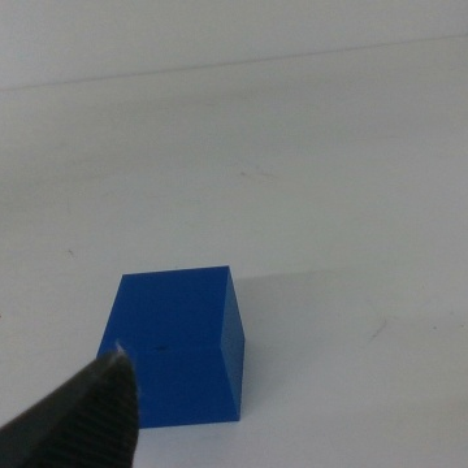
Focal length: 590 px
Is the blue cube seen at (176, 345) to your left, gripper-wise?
yes
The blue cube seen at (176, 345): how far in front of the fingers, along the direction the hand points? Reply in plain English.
Still 11.1 cm.
